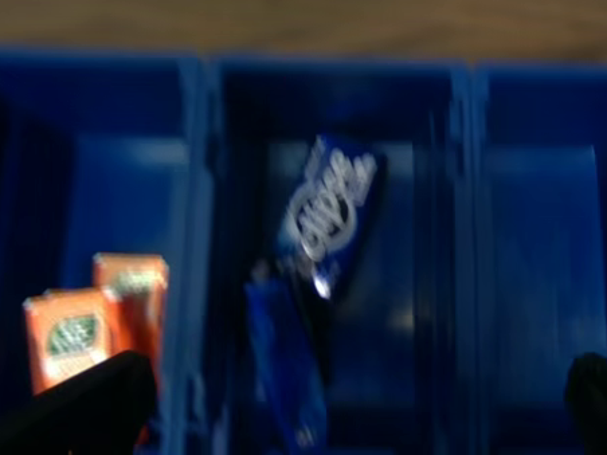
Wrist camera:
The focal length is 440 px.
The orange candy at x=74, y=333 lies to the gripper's left.
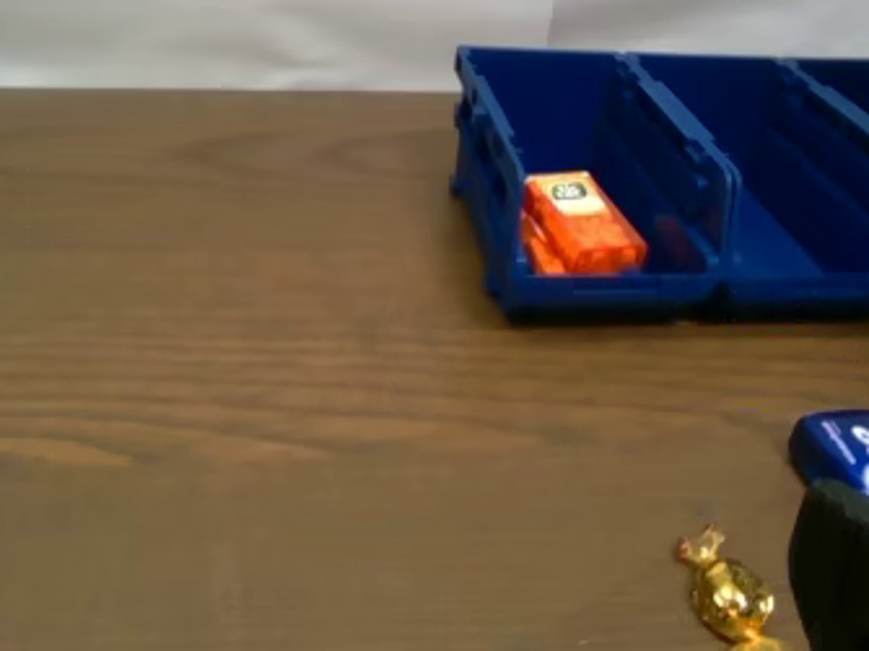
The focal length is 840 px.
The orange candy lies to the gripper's right.
